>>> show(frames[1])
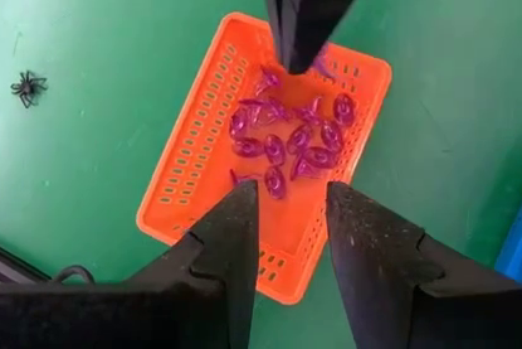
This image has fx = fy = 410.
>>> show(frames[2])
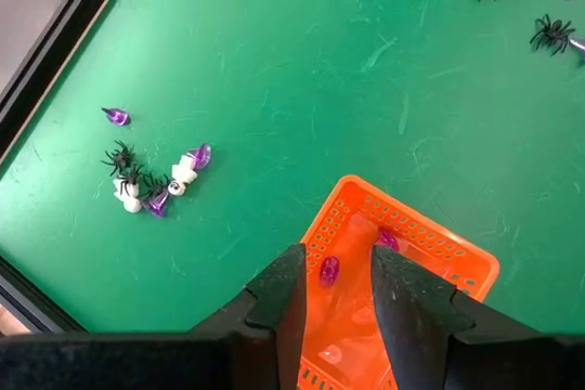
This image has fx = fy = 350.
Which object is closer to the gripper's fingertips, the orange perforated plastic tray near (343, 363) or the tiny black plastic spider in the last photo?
The orange perforated plastic tray.
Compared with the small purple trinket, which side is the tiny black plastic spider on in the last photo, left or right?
Right.
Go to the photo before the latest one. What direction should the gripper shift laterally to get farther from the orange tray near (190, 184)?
Right.
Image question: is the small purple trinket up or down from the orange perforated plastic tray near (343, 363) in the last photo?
Up.
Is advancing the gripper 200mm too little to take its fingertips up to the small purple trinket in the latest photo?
Nope.
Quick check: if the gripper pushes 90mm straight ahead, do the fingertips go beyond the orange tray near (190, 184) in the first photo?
Nope.
